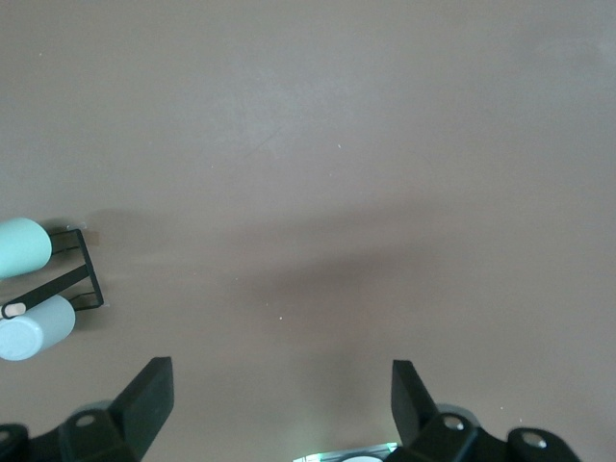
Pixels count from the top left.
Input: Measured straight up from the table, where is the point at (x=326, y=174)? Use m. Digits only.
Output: 0.000
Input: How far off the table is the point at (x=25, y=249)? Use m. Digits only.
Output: 0.123
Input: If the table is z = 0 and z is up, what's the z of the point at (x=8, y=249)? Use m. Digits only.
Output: 0.143
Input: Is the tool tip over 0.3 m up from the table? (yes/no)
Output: Yes
